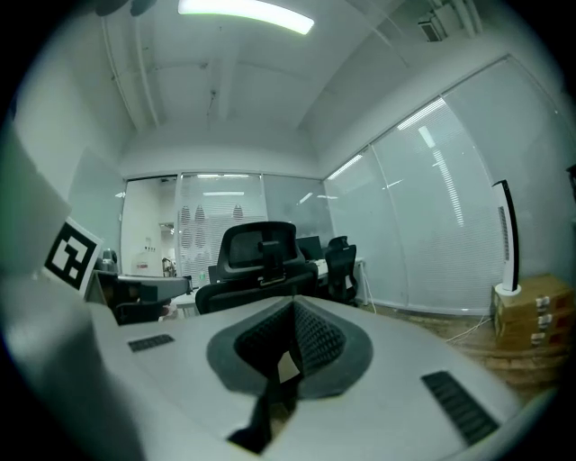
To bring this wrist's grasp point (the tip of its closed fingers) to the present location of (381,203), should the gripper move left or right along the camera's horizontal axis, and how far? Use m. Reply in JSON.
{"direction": "right", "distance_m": 1.243}

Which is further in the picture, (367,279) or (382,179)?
(367,279)

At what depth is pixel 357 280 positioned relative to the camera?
1.947 meters

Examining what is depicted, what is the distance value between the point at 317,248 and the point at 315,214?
2.133 ft

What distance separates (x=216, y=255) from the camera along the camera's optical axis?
1.696m

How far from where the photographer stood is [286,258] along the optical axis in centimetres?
52.8

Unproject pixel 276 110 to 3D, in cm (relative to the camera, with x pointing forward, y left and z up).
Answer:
(221.3, 29.6, 238.2)

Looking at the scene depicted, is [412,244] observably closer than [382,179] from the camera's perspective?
Yes

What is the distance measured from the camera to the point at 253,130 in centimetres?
226.8

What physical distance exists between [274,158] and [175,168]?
5.416 feet

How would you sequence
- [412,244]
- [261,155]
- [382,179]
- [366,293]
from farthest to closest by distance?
1. [261,155]
2. [366,293]
3. [382,179]
4. [412,244]

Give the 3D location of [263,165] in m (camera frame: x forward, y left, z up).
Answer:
(2.218, 0.493, 1.110)

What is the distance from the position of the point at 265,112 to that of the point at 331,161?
65.08 inches

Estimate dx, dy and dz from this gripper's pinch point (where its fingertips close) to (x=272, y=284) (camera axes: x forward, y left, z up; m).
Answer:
(0.341, 0.059, -0.139)

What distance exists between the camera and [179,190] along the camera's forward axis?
1.579m

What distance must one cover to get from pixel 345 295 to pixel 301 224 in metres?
1.297

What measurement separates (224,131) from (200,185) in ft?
3.816

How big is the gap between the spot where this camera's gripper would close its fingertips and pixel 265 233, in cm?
37.6

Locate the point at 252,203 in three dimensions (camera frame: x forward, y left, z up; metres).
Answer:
(2.029, 0.601, 0.383)

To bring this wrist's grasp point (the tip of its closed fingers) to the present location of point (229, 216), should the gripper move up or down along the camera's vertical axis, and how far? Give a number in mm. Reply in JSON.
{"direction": "up", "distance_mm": 230}

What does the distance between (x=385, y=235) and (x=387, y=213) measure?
29.3 centimetres

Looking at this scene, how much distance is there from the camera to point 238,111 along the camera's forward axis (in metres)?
1.988

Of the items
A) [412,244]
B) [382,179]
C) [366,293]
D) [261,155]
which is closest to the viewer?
[412,244]

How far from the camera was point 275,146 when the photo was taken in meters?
2.413

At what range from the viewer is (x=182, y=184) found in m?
1.634

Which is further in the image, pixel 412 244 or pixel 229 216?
pixel 229 216

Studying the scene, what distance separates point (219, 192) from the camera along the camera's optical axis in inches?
72.99
